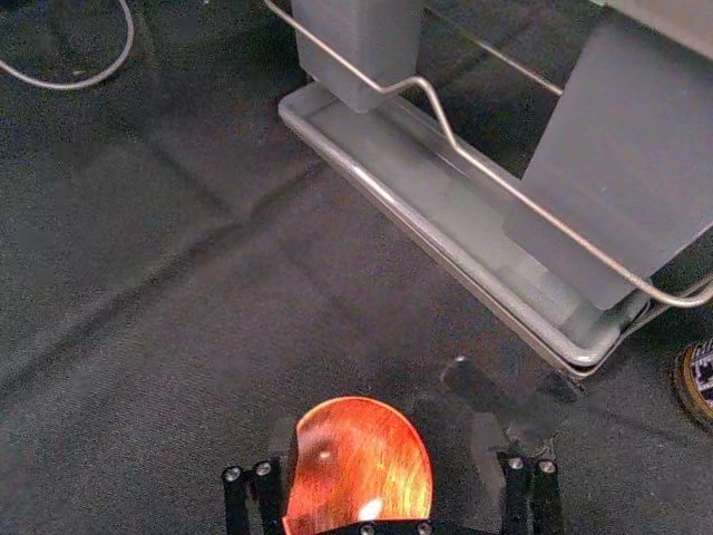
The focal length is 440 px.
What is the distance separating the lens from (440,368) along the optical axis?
0.223 metres

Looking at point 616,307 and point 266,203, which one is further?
point 266,203

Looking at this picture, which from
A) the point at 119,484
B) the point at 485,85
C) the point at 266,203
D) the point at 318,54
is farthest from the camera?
the point at 485,85

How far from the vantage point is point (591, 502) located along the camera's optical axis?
0.195 m

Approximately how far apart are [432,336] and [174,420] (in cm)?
13.6

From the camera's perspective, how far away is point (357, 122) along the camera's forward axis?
28.3 centimetres

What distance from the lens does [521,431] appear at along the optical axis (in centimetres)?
20.9

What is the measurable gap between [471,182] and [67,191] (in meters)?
0.251

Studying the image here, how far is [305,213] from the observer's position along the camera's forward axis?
10.45 inches

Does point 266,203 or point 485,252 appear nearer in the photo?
point 485,252

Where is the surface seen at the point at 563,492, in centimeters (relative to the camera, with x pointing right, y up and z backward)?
(9.4, -10.1, -19.7)

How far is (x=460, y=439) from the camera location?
0.208m

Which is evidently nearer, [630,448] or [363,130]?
[630,448]

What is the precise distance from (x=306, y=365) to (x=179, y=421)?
67 millimetres

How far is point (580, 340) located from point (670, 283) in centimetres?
8.5

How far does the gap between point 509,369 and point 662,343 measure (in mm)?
85

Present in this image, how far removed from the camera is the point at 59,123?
0.301 m

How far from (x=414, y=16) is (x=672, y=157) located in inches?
5.26

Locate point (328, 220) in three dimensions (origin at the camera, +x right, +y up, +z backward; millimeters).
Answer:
(-17, 29, -263)

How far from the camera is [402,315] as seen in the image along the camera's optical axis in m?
0.235

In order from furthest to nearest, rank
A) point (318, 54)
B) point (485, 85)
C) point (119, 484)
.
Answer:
point (485, 85) > point (318, 54) > point (119, 484)

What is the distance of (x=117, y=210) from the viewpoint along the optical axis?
0.878 feet

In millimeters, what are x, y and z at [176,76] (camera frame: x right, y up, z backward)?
(-133, 143, -323)
